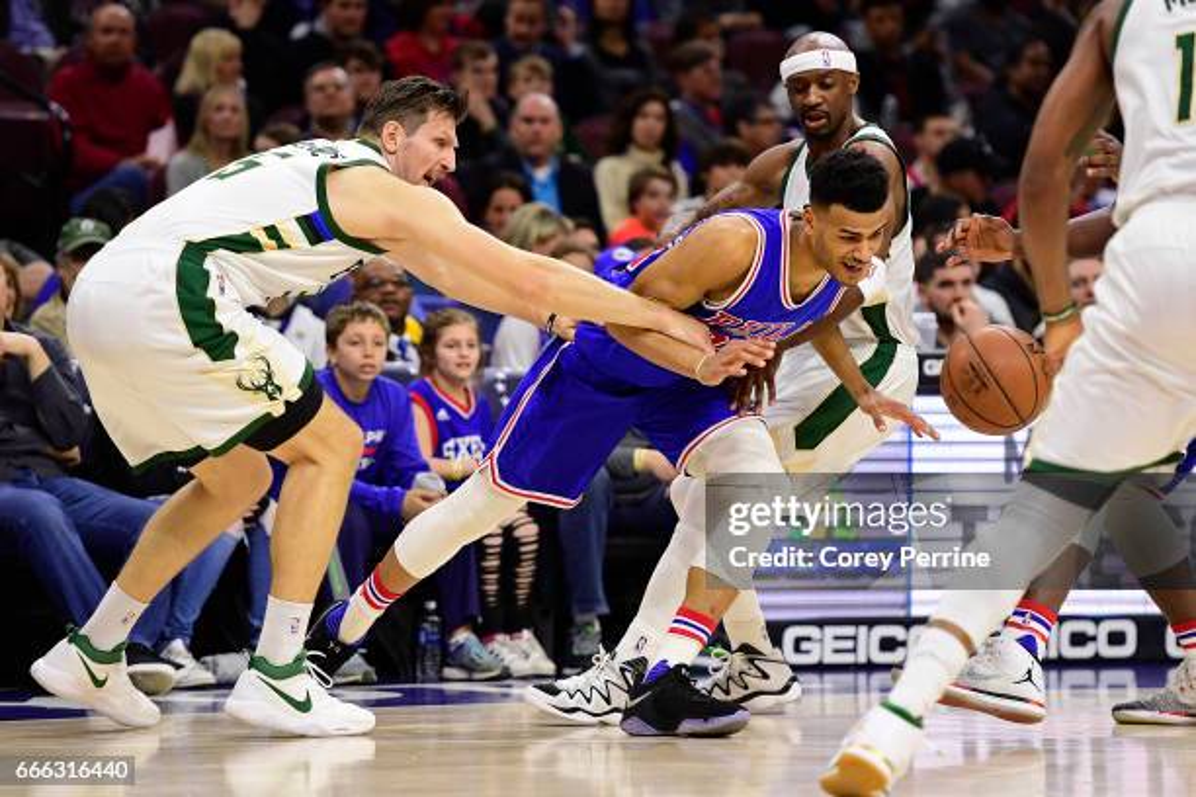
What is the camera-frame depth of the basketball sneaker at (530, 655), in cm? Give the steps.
Edges: (518, 632), (548, 676)
True span across the line of sight ≈ 21.7 cm
Span in pixels = sqrt((548 - 518)^2 + (676 - 632)^2) = 53 px
Focal length ≈ 3900 px
Depth = focal length * true span / span in pixels = 3900 * 21.7 / 53 = 1596.8 cm
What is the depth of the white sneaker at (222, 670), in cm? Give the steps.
Edges: (201, 661), (248, 661)
True span across the line of sight ≈ 18.1 cm
Span in pixels = 248 - 201 = 47 px
Depth = focal length * true span / span in pixels = 3900 * 18.1 / 47 = 1501.9 cm
